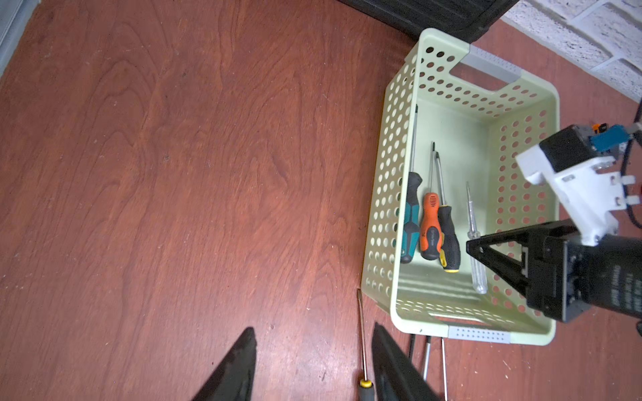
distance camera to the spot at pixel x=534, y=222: 28.6cm
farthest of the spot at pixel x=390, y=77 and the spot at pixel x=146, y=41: the spot at pixel x=390, y=77
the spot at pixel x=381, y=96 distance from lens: 32.1cm
